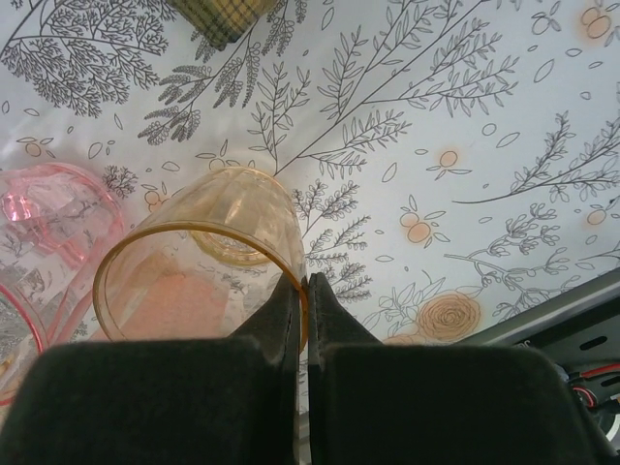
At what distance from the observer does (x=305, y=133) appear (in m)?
0.185

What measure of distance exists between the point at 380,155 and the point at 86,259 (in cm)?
14.4

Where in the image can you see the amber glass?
[194,276]

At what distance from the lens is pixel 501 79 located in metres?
0.171

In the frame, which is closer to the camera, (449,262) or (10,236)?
(10,236)

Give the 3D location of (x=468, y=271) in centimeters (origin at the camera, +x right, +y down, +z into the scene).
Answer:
(9.0, 2.4, 21.9)

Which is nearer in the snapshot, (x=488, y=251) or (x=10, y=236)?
(x=10, y=236)

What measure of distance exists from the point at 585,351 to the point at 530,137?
0.146 metres

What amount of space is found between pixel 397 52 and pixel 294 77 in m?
0.047

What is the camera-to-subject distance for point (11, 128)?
18.7 centimetres

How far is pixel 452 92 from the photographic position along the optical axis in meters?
0.174

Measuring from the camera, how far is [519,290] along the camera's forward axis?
22.5 centimetres

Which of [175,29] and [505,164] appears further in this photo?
[505,164]

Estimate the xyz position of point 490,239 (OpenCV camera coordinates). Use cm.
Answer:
(9.8, 0.5, 20.9)

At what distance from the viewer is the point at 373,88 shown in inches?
6.85

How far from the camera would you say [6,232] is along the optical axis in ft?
0.438

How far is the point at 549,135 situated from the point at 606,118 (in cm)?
2.5

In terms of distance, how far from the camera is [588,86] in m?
0.171
